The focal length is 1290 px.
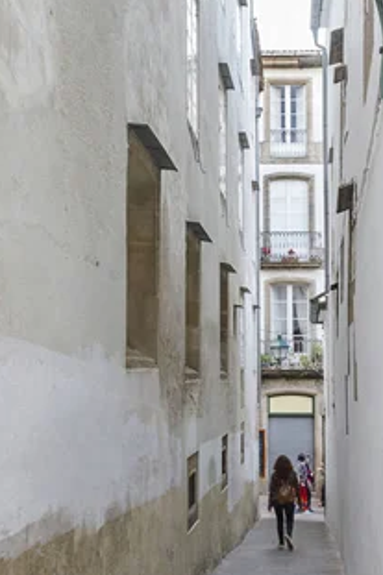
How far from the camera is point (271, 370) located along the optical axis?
38337mm

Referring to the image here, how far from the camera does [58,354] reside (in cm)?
629

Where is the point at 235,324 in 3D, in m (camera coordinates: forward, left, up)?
(19.74, -0.68, -0.56)

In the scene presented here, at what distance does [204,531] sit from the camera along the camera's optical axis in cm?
1335

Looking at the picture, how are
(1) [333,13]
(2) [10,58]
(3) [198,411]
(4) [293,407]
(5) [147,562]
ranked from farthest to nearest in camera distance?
(4) [293,407]
(1) [333,13]
(3) [198,411]
(5) [147,562]
(2) [10,58]

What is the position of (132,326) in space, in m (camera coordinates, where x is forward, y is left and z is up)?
(9.41, 0.43, -0.28)

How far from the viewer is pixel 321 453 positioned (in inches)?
1499

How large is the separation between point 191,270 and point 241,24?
9839 mm

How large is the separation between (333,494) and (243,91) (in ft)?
23.4

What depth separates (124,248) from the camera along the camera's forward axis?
8.23m

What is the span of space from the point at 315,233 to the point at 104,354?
3294 cm

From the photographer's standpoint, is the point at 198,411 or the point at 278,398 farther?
the point at 278,398

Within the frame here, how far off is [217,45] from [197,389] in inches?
203

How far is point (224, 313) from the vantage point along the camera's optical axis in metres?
17.9

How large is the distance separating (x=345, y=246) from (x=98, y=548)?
5.91 m

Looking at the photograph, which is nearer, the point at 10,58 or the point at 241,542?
the point at 10,58

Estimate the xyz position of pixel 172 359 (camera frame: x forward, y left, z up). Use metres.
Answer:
(10.49, 0.15, -0.58)

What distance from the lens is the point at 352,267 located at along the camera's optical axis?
1013cm

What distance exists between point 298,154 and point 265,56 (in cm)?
330

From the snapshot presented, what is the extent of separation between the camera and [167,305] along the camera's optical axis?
10.2 m

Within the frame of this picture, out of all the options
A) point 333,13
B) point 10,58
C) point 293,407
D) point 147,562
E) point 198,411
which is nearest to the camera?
point 10,58

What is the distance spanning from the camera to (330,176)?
23.5 meters

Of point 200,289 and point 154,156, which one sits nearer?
point 154,156
